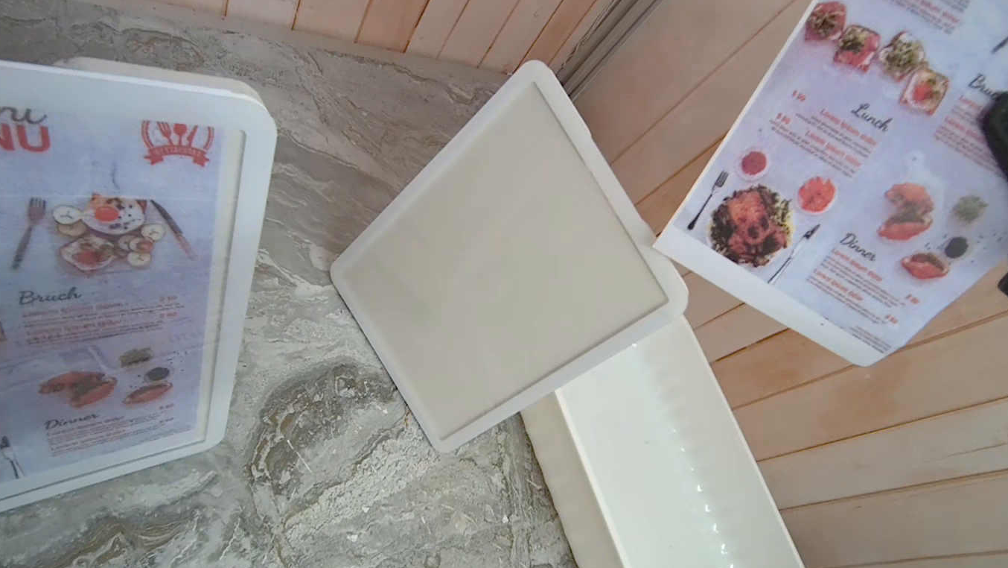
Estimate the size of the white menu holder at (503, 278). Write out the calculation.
Physical span ≈ 16.0 cm
Opposite edges: (431, 161), (568, 380)
Span in pixels = √((568 - 431)² + (380 - 161)²) = 258 px
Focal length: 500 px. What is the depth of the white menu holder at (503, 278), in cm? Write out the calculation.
Depth = focal length × physical span / span in pixels = 500 × 16.0 / 258 = 31.0 cm
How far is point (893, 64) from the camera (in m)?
0.229
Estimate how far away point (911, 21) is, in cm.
22.6
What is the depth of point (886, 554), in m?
0.588
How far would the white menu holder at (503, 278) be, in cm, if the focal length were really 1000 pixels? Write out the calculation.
Depth = focal length × physical span / span in pixels = 1000 × 16.0 / 258 = 62.0 cm
